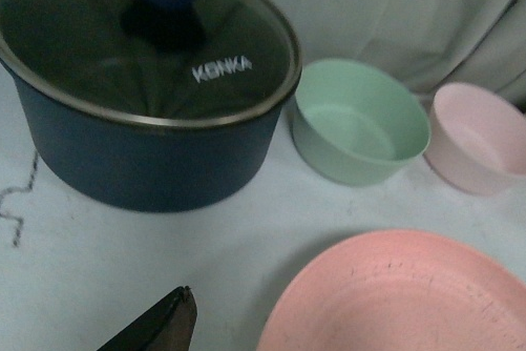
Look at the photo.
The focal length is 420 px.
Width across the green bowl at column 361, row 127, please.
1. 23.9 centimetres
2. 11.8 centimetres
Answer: 2
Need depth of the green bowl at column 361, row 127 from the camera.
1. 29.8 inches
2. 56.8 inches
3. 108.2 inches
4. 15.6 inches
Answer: 4
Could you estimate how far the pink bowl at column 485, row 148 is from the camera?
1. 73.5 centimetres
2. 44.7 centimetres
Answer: 2
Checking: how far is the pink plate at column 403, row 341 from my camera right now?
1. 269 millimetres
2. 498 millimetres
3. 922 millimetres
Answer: 1
